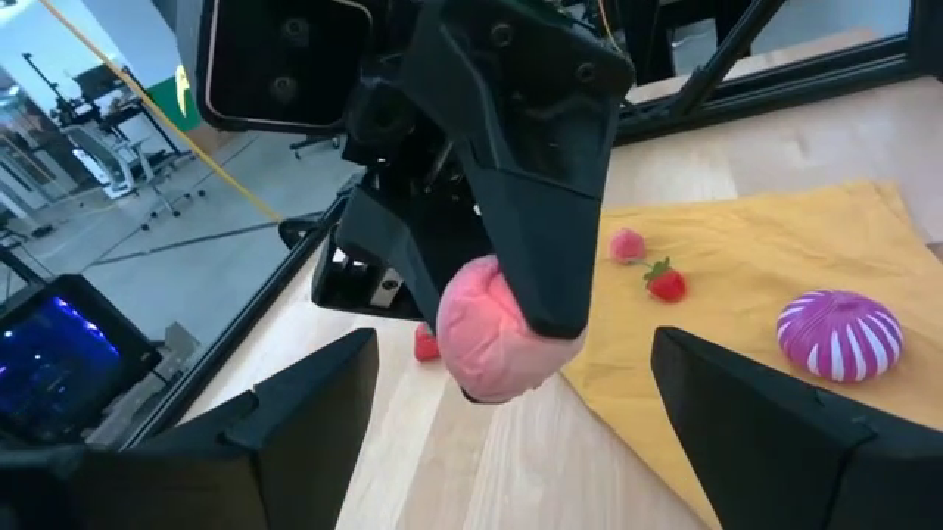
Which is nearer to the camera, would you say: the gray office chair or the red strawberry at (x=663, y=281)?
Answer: the red strawberry
